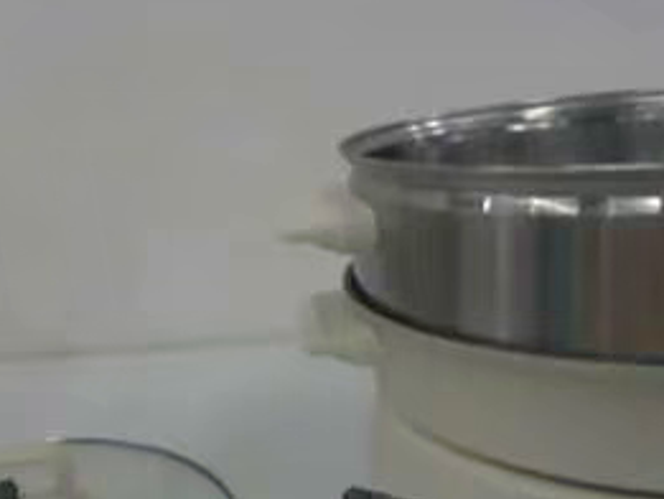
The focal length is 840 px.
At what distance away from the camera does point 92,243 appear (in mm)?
784

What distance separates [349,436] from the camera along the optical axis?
0.615 metres

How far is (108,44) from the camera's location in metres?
0.747

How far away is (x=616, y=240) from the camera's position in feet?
1.074

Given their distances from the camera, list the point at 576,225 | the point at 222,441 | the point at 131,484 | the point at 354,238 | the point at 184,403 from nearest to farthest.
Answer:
1. the point at 576,225
2. the point at 354,238
3. the point at 131,484
4. the point at 222,441
5. the point at 184,403

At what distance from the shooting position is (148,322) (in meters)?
0.803

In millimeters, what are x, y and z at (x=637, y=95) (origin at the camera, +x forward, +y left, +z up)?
(567, -181, 93)

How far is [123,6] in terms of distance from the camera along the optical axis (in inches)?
29.19

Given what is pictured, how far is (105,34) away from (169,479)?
1.345 ft

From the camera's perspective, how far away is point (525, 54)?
77.0cm

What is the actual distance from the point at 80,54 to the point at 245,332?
0.996 feet

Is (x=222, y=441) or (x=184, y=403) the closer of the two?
(x=222, y=441)

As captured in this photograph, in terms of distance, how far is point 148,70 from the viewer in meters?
0.755

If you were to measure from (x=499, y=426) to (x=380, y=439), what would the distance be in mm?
96

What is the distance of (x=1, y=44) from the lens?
740mm

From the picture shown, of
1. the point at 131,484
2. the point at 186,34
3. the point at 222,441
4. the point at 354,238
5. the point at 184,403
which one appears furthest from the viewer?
the point at 186,34

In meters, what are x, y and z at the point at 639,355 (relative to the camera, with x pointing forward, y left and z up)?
(0.336, -0.110, -0.040)

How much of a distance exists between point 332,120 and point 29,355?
1.223 ft

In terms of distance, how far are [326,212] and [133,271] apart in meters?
0.414

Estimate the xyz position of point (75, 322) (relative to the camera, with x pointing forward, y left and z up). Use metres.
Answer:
(0.799, 0.255, -0.071)

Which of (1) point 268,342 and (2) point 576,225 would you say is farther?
(1) point 268,342

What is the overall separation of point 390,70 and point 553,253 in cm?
46.1

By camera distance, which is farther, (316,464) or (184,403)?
(184,403)
